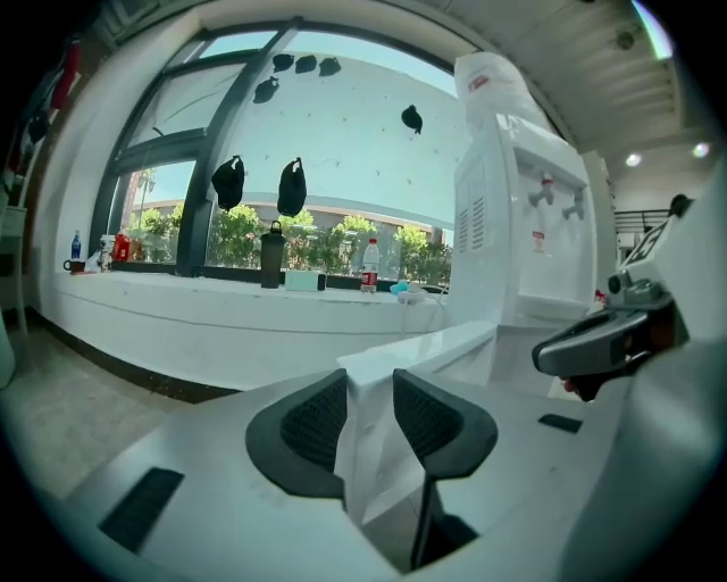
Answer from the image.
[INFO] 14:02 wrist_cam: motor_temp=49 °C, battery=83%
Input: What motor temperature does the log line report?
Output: 49 °C
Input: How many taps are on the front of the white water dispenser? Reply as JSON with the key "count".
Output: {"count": 2}
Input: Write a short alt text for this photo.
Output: Robot gripper facing a windowsill and water dispenser
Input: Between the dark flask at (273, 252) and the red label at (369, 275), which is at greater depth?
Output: red label
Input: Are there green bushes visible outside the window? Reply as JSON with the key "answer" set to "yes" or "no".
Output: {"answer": "yes"}
